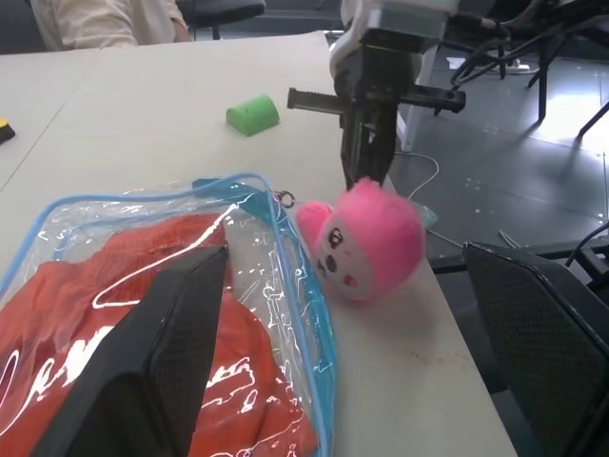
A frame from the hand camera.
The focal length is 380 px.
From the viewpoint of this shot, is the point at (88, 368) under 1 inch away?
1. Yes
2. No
2
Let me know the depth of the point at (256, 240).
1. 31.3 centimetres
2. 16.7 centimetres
1
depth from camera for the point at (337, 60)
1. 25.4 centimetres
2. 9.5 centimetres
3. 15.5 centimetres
1
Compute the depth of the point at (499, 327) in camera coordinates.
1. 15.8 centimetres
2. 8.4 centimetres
2
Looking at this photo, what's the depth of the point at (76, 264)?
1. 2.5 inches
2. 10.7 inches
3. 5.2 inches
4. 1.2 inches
2
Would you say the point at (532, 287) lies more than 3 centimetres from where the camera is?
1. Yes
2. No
1
